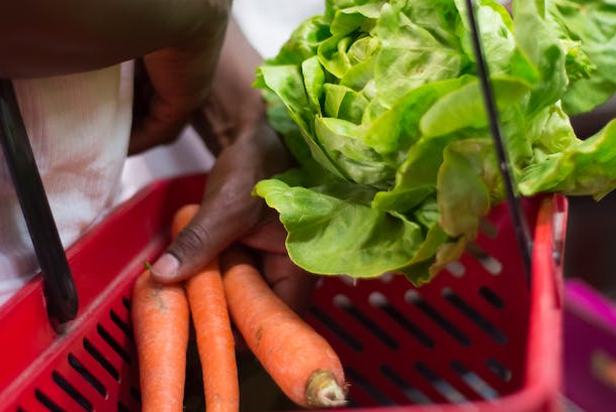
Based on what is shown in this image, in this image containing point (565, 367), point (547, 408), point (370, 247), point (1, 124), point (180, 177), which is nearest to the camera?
point (547, 408)

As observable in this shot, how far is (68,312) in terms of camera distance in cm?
64

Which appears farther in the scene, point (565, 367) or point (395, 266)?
point (565, 367)

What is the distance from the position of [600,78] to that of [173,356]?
45cm

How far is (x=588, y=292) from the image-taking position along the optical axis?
4.60 ft

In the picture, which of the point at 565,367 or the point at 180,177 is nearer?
the point at 180,177

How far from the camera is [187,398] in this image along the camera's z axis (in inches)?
29.1

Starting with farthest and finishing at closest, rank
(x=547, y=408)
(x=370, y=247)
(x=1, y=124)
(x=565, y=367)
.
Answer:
(x=565, y=367) → (x=370, y=247) → (x=1, y=124) → (x=547, y=408)

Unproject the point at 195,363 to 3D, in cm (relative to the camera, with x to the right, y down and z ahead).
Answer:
(-10, 14, 75)

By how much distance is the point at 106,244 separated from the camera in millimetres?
739

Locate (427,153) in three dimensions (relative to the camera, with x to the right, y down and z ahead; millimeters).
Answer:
(83, -37, 616)

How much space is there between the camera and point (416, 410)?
1.60ft

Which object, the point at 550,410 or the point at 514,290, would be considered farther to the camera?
the point at 514,290

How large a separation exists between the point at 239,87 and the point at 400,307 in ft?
0.87

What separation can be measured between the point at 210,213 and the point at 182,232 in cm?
3

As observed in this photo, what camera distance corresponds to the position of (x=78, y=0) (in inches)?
18.7

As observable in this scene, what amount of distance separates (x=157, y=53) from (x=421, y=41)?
0.20 metres

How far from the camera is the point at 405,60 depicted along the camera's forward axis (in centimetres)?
67

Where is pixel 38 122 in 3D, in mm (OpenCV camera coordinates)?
(-197, -61, 636)

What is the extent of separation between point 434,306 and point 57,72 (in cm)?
44

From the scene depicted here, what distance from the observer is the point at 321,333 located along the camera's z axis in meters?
0.85

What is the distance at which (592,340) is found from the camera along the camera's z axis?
128 centimetres

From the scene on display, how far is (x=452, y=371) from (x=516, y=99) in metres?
0.33
